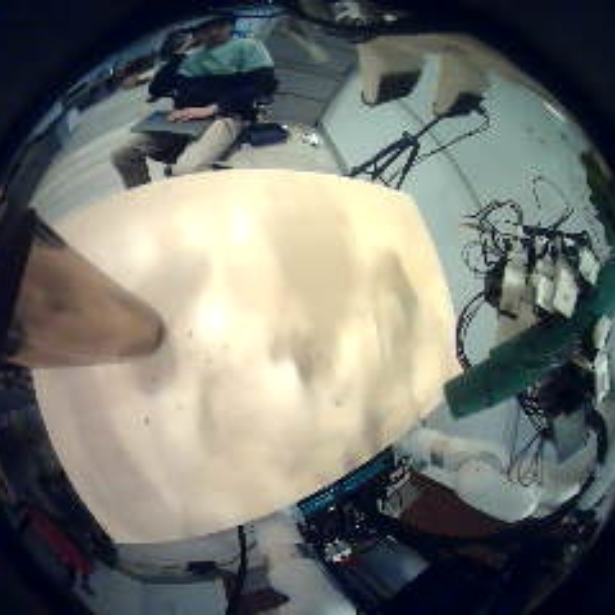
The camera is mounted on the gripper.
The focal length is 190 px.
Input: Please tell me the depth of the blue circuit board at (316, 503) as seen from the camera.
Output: about 15.9 in
